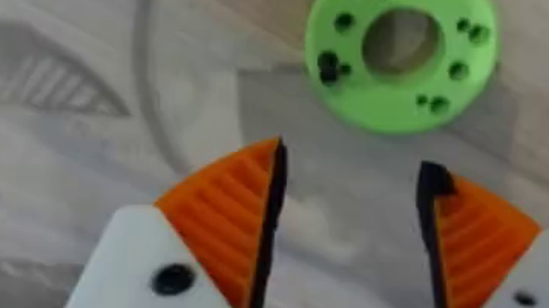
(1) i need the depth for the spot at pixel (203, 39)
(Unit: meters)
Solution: 0.274 m
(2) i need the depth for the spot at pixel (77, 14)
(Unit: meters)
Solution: 0.274 m
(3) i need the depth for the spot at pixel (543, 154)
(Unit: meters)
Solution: 0.285 m
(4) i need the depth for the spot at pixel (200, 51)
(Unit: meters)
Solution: 0.277 m
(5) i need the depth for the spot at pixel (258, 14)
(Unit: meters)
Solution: 0.266 m
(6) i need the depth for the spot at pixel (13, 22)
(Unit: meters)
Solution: 0.279 m
